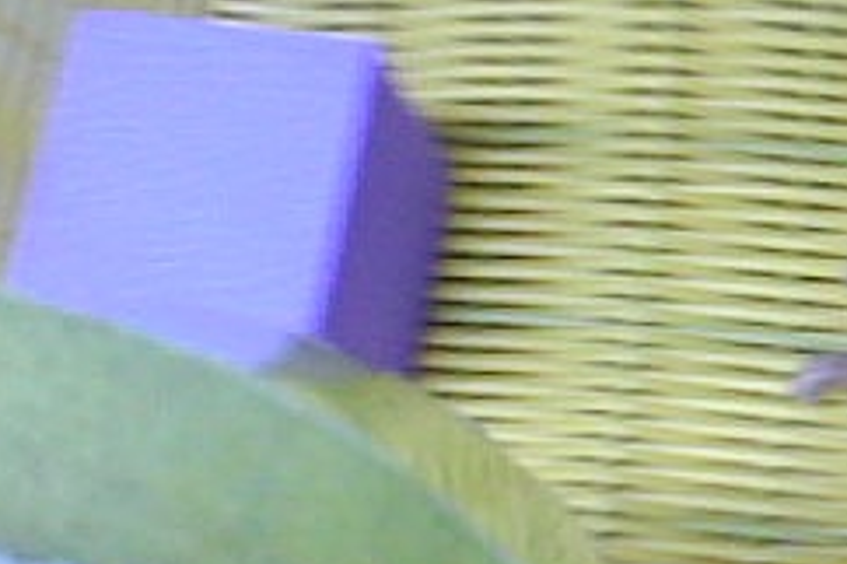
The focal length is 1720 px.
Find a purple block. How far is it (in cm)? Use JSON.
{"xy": [239, 183], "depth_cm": 32.5}
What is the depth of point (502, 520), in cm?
9.7
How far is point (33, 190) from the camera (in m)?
0.330
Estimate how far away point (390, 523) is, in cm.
8.7
